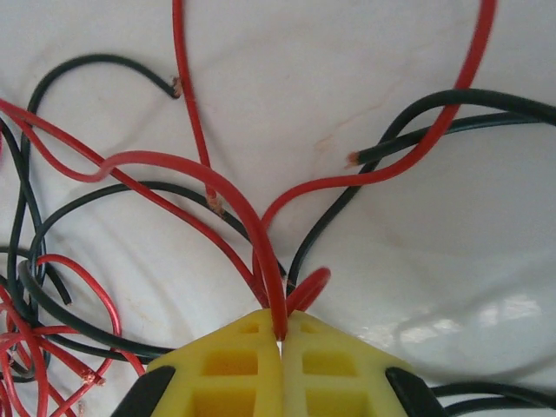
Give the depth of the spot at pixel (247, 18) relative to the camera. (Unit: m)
0.107 m
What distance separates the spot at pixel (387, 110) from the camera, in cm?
9.8 cm
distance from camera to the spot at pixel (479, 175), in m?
0.093 m
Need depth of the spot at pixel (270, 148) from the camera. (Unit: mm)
112 mm
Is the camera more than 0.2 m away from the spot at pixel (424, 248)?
no
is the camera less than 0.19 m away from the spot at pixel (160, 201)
yes
